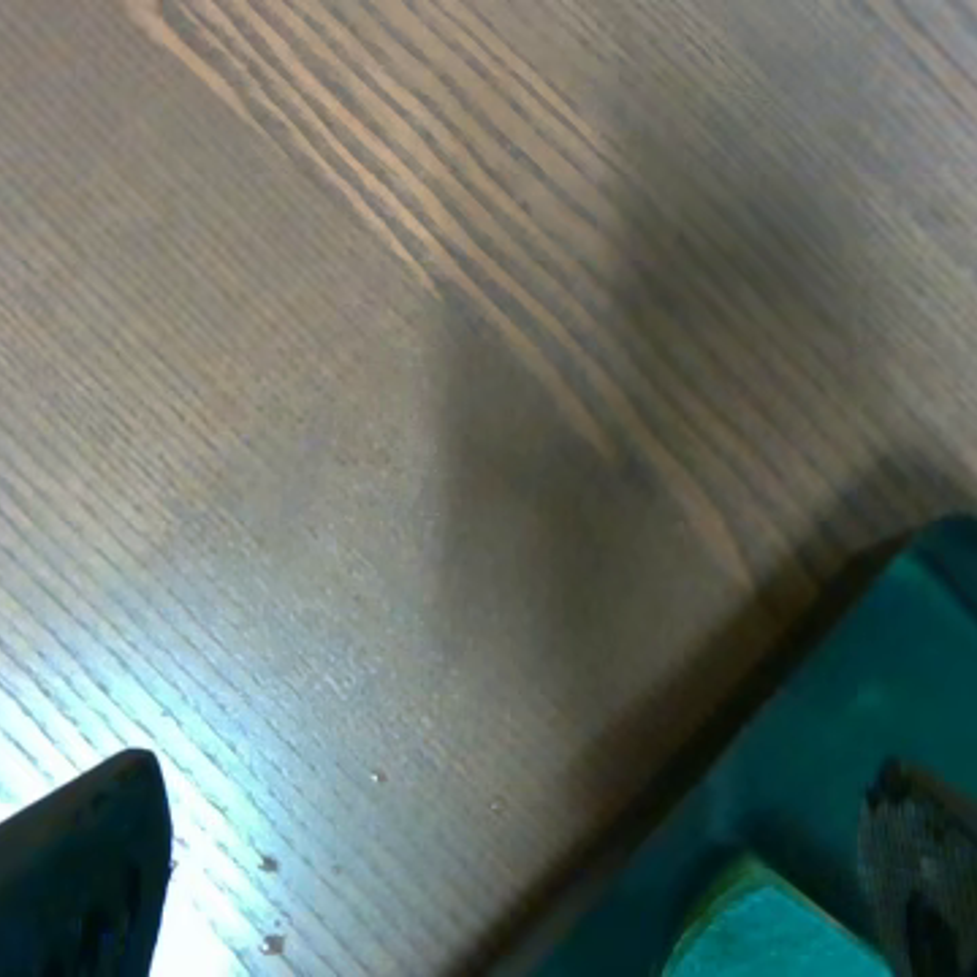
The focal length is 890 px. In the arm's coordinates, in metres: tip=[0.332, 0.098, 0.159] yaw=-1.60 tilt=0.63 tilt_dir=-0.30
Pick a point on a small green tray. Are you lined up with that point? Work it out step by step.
Small green tray: pixel (964, 677)
Going straight down, the gripper lands at: (400, 687)
Error right in the picture ~ 0.182 m
Error up in the picture ~ 0.004 m
Picture right, in the arm's axes = (cos(yaw), sin(yaw)) = (cos(-1.60), sin(-1.60)) = (-0.029, -1.000)
Picture up, in the arm's axes = (-sin(yaw), cos(yaw)) = (1.000, -0.029)
Move = error right * picture right + error up * picture up = 0.182 * (-0.029, -1.000) + 0.004 * (1.000, -0.029) = (-0.001, -0.182) m
New position = tip + move = (0.332, 0.098) + (-0.001, -0.182) = (0.331, -0.084) m
Distance to move = sqrt((-0.001)**2 + (-0.182)**2) = 0.182 m
Lined up (within 0.02 m)? 0.182 >= 0.02, so no
